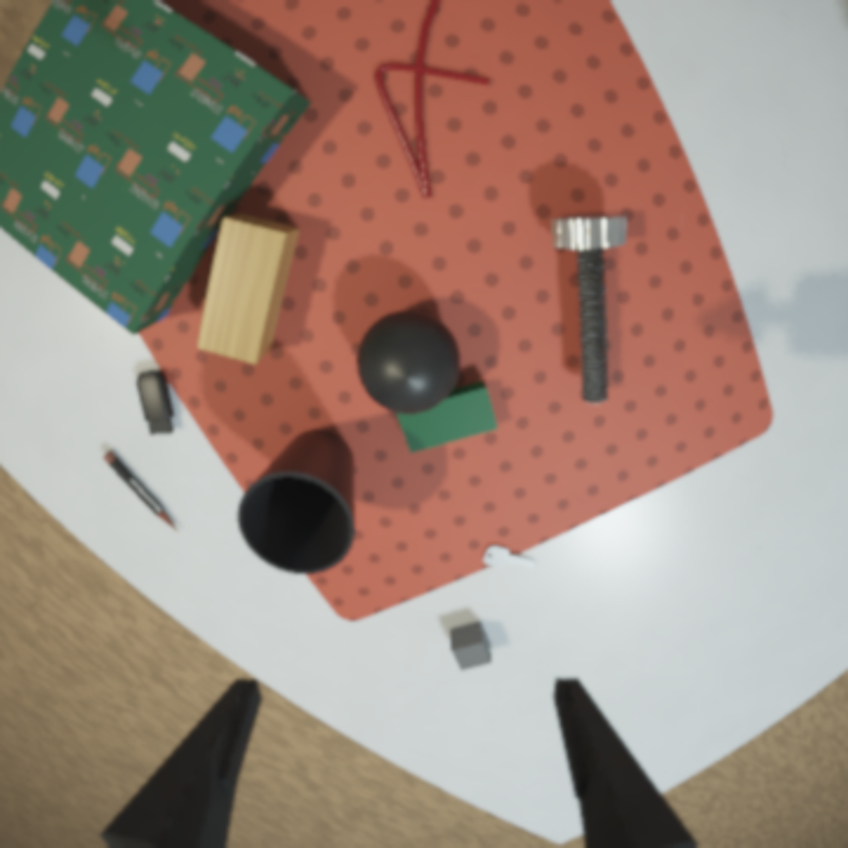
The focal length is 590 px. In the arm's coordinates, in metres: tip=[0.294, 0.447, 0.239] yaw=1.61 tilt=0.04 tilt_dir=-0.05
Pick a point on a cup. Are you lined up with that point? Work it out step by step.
Cup: at (300, 507)
Where the gripper would land: (422, 369)
Error right in the picture ≈ -0.094 m
Error up in the picture ≈ -0.113 m
Picture right, in the arm's axes = (cos(yaw), sin(yaw)) = (cos(1.61), sin(1.61)) = (-0.039, 0.999)
Picture up, in the arm's axes = (-sin(yaw), cos(yaw)) = (-0.999, -0.039)
Move = error right · picture right + error up · picture up = -0.094 · (-0.039, 0.999) + (-0.113) · (-0.999, -0.039) = (0.117, -0.089) m
Target = tip + move = (0.294, 0.447) + (0.117, -0.089) = (0.411, 0.358) m
Length of the move = √(0.117² + (-0.089)²) = 0.147 m
Lined up (within 0.02 m)? 0.147 ≥ 0.02, so no
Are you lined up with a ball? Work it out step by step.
Ball: at (408, 361)
Where the gripper would land: (422, 369)
Error right in the picture ≈ -0.008 m
Error up in the picture ≈ 0.005 m
Picture right, in the arm's axes = (cos(yaw), sin(yaw)) = (cos(1.61), sin(1.61)) = (-0.039, 0.999)
Picture up, in the arm's axes = (-sin(yaw), cos(yaw)) = (-0.999, -0.039)
Move = error right · picture right + error up · picture up = -0.008 · (-0.039, 0.999) + 0.005 · (-0.999, -0.039) = (-0.005, -0.008) m
Target = tip + move = (0.294, 0.447) + (-0.005, -0.008) = (0.289, 0.439) m
Length of the move = √((-0.005)² + (-0.008)²) = 0.009 m
Lined up (within 0.02 m)? 0.009 < 0.02, so yes
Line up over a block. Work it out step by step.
Block: at (451, 418)
Where the gripper would land: (422, 369)
Error right in the picture ≈ 0.017 m
Error up in the picture ≈ -0.050 m
Picture right, in the arm's axes = (cos(yaw), sin(yaw)) = (cos(1.61), sin(1.61)) = (-0.039, 0.999)
Picture up, in the arm's axes = (-sin(yaw), cos(yaw)) = (-0.999, -0.039)
Move = error right · picture right + error up · picture up = 0.017 · (-0.039, 0.999) + (-0.050) · (-0.999, -0.039) = (0.049, 0.019) m
Target = tip + move = (0.294, 0.447) + (0.049, 0.019) = (0.343, 0.466) m
Length of the move = √(0.049² + 0.019²) = 0.053 m
Lined up before moving (within 0.02 m)? 0.053 ≥ 0.02, so no
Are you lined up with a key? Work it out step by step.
Key: at (505, 557)
Where the gripper would land: (422, 369)
Error right in the picture ≈ 0.060 m
Error up in the picture ≈ -0.177 m
Picture right, in the arm's axes = (cos(yaw), sin(yaw)) = (cos(1.61), sin(1.61)) = (-0.039, 0.999)
Picture up, in the arm's axes = (-sin(yaw), cos(yaw)) = (-0.999, -0.039)
Move = error right · picture right + error up · picture up = 0.060 · (-0.039, 0.999) + (-0.177) · (-0.999, -0.039) = (0.174, 0.067) m
Target = tip + move = (0.294, 0.447) + (0.174, 0.067) = (0.468, 0.514) m
Length of the move = √(0.174² + 0.067²) = 0.186 m
Lined up (within 0.02 m)? 0.186 ≥ 0.02, so no
